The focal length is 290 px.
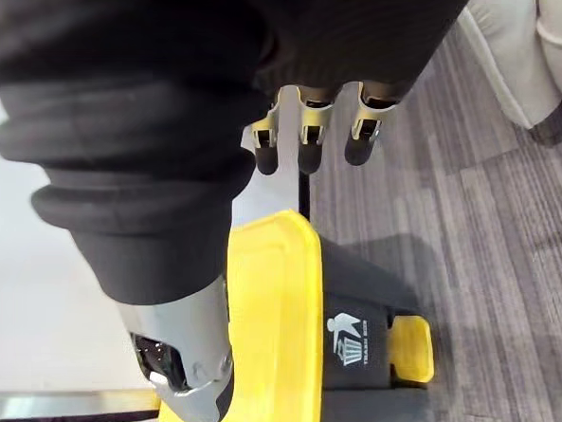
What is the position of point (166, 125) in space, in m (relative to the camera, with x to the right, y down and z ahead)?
(-0.019, -0.014, 0.048)

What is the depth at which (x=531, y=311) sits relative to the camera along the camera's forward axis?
0.49 m

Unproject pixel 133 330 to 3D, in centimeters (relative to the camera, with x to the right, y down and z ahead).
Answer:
(-3.5, 2.8, 6.4)

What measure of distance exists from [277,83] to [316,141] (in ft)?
0.33

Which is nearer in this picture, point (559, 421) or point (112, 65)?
point (112, 65)

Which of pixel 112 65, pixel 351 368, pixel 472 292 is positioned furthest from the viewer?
pixel 472 292

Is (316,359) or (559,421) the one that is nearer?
(316,359)

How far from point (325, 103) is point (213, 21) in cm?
11.3

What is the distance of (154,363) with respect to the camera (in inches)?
2.61

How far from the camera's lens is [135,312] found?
6.1 cm

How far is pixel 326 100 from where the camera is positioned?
14.9cm

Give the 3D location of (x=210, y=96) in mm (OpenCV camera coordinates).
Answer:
(-13, -20, 52)

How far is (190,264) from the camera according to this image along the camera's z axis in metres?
0.06

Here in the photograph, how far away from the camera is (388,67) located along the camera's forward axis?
90mm

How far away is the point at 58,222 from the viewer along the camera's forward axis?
5.3cm

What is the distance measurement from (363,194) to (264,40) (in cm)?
79.8

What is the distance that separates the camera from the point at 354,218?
0.82 meters

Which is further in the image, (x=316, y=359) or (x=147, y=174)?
(x=316, y=359)

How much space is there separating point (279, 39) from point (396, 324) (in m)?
0.63

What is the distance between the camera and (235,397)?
0.31 metres

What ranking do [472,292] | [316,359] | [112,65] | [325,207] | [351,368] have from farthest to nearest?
[325,207] > [472,292] > [351,368] > [316,359] > [112,65]

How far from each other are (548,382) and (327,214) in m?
0.59

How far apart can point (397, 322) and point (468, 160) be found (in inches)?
15.14
